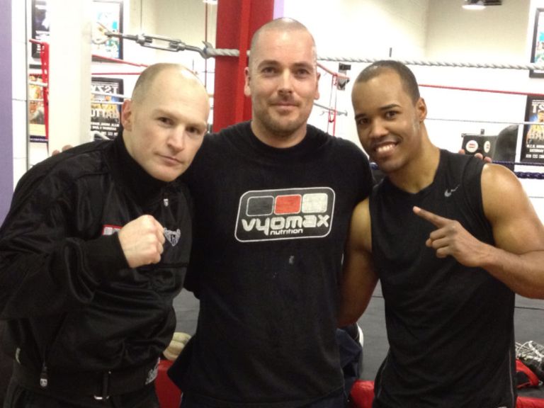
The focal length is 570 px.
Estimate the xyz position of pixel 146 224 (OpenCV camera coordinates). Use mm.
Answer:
(-205, 34, 935)

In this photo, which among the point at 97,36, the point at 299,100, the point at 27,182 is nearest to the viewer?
the point at 27,182

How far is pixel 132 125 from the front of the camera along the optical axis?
3.62 ft

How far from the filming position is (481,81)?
8117 millimetres

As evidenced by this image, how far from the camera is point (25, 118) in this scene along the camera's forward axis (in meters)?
2.62

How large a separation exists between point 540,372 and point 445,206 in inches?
38.2

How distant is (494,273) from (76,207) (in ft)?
2.68

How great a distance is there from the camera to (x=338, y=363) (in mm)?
1336

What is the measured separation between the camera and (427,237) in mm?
1290

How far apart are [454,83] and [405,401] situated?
7683 millimetres

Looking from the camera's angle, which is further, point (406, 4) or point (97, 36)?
point (406, 4)

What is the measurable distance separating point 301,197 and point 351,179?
6.0 inches

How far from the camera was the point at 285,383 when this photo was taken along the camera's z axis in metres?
1.27

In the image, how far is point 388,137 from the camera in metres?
1.32

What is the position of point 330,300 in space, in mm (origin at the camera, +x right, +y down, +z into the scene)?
(135, 223, 1315)

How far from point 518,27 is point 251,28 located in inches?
299

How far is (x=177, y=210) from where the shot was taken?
120 cm

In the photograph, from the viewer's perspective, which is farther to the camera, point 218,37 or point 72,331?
point 218,37

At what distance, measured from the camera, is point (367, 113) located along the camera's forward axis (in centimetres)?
135

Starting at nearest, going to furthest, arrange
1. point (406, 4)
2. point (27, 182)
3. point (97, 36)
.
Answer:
point (27, 182)
point (97, 36)
point (406, 4)

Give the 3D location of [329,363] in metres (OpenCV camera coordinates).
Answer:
(0.13, 0.36, 1.30)

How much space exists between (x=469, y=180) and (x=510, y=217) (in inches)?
4.6

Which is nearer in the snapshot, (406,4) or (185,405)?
(185,405)
